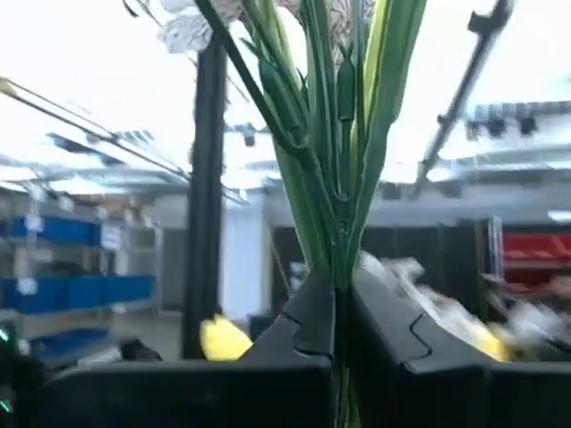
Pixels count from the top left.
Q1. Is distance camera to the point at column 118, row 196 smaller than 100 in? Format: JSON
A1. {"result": false}

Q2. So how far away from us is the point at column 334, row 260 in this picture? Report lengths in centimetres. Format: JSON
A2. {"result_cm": 10.1}

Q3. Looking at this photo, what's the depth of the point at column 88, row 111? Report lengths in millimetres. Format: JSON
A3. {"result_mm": 3379}

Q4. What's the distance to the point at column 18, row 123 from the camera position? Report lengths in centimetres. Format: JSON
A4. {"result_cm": 332.7}

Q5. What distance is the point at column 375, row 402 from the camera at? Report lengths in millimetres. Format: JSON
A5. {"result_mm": 71}

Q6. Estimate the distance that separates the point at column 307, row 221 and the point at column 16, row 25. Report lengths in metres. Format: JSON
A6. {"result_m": 3.049}

